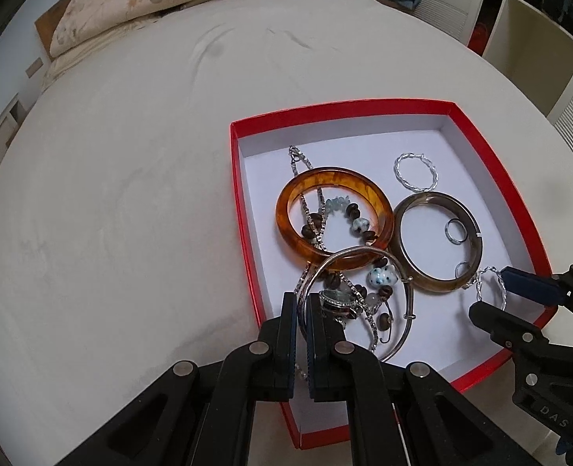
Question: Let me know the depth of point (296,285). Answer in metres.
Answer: Close to 0.143 m.

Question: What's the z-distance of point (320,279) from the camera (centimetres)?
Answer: Roughly 13.9 cm.

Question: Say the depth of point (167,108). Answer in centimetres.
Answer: Depth: 23.9 cm.

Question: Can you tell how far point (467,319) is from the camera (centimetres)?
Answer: Its depth is about 12.3 cm.

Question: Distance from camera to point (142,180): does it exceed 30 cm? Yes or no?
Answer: no

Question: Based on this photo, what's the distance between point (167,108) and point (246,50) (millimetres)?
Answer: Around 169 mm, point to point.

